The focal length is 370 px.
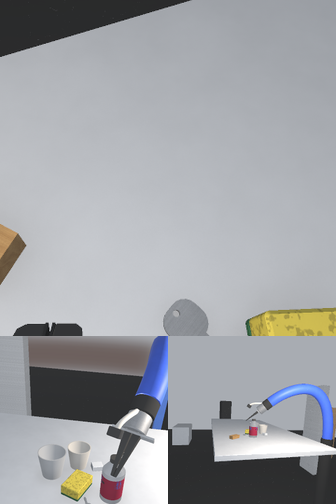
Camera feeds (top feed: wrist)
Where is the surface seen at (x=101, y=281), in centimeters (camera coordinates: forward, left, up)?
(21.7, 4.0, -6.8)

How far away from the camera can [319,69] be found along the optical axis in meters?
0.326

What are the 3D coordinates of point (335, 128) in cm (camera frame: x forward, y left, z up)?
(29.6, -12.7, 3.0)

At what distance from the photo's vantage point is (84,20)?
1.547m

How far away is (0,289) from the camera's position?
0.207m

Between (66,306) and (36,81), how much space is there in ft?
0.576

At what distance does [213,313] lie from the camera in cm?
21.7

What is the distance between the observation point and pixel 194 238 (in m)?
0.238

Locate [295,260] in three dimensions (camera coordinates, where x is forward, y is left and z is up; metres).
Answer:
(0.240, -0.079, -0.057)

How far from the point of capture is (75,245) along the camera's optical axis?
8.90 inches

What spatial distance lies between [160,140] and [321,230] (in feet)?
0.404

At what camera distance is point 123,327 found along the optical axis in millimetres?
207

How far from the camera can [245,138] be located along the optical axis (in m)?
0.282

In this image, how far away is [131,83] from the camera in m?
0.296

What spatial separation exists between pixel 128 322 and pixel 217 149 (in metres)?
0.134
